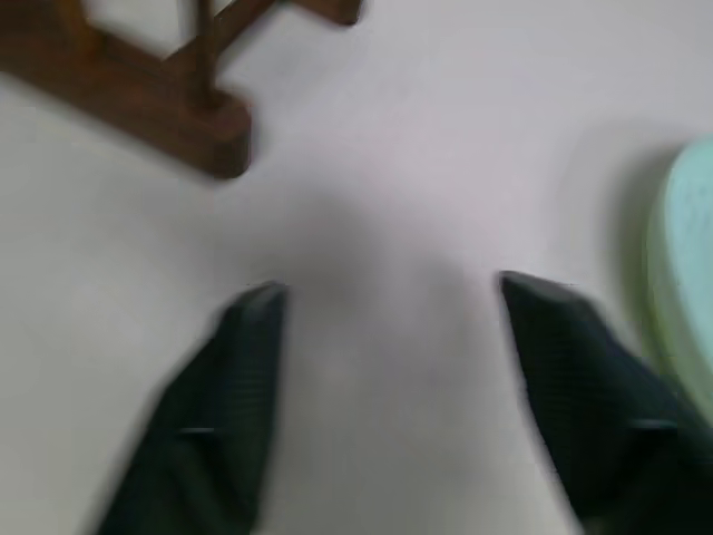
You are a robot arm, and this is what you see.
Out of the point at (240,44) and the point at (352,266), the one further from the camera is the point at (240,44).
Checking the point at (353,180) against the point at (537,280), the one with less depth is the point at (537,280).
The distance between the camera and the point at (127,158) comes out to 13.0 cm.
